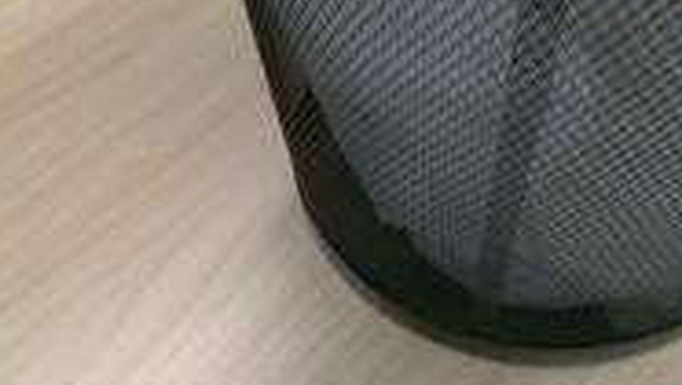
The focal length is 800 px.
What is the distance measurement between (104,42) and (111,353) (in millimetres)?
179

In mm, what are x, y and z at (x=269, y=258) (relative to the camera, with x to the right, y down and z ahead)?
(-29, 26, 314)

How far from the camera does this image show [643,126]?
0.587 ft

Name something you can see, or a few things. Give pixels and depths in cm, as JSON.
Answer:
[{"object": "bin", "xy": [592, 141], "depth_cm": 18.4}]

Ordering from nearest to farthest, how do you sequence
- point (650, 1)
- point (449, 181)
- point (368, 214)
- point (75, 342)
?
point (650, 1) → point (449, 181) → point (368, 214) → point (75, 342)

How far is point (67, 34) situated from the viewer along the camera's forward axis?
1.327 feet

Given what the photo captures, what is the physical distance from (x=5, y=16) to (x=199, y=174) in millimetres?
164

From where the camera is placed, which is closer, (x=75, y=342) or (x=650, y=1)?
(x=650, y=1)

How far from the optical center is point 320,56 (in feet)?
0.640

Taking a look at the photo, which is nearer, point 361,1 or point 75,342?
point 361,1

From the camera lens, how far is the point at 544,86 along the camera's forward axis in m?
0.171

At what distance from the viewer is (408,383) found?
27.9 centimetres

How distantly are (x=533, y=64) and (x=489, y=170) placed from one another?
0.037 m

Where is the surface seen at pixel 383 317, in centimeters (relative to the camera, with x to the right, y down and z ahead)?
(1.5, 4.7, 29.6)

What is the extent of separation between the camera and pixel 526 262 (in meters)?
0.231

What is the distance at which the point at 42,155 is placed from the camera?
0.355m

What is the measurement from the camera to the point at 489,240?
0.737ft

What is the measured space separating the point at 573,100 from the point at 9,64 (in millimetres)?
313
